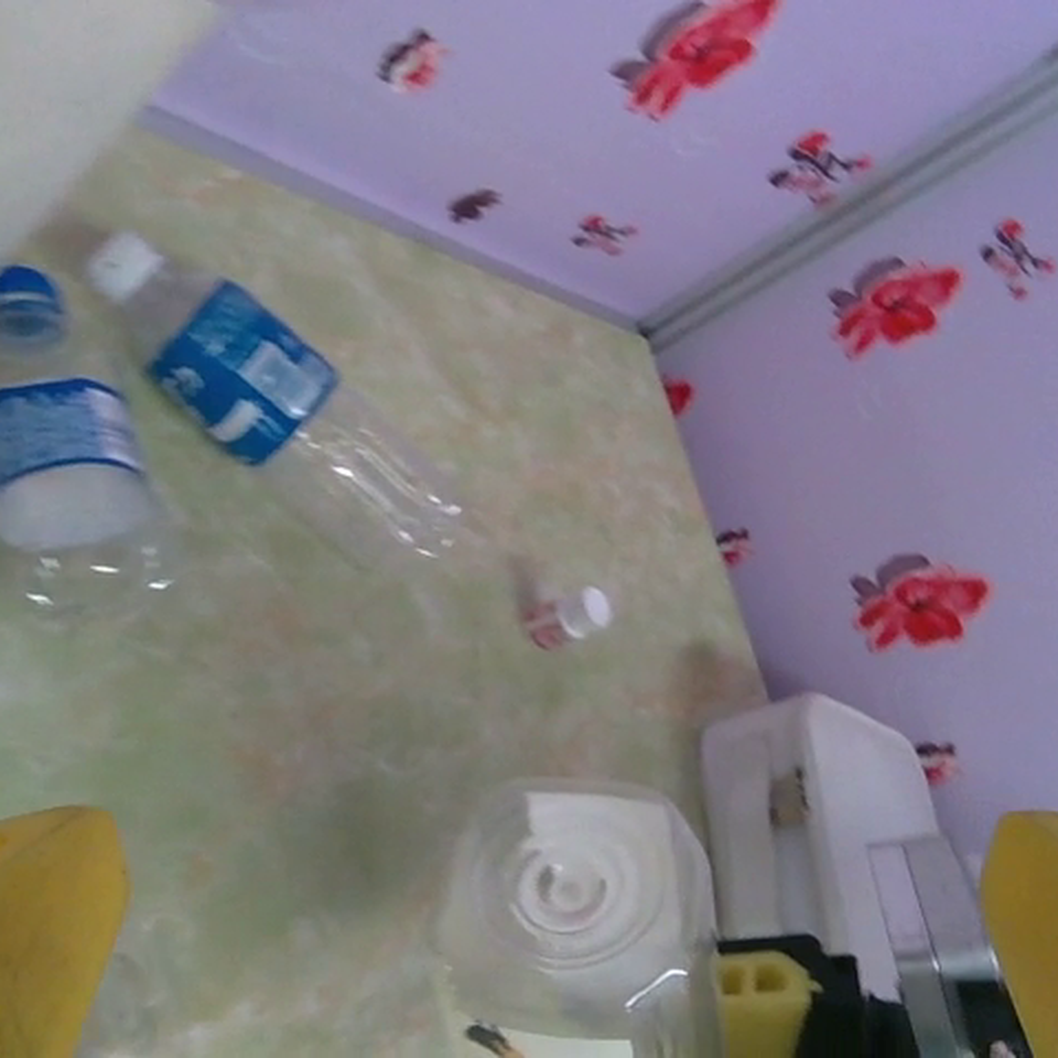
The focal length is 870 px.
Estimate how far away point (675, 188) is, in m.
0.726
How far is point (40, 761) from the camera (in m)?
0.316
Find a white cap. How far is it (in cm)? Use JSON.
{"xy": [126, 263], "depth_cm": 37.7}
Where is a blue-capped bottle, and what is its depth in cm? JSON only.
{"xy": [71, 516], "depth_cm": 31.5}
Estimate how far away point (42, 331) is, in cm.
36.0
